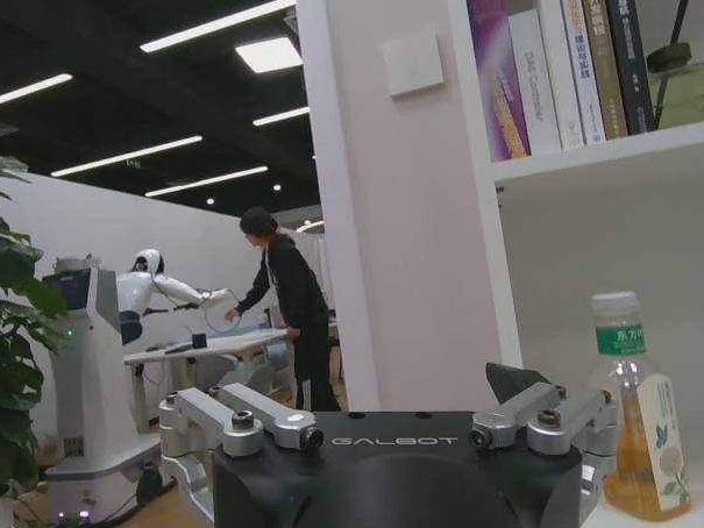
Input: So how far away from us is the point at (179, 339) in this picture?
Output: 4.08 m
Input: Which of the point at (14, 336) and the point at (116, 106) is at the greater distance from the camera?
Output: the point at (116, 106)
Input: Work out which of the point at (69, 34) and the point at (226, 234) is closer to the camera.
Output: the point at (69, 34)
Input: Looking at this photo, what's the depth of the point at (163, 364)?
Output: 3.98 m
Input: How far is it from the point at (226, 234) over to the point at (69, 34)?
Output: 2.36 m
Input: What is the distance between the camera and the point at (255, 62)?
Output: 4.79 m
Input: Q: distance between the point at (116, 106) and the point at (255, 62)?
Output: 2.13 m
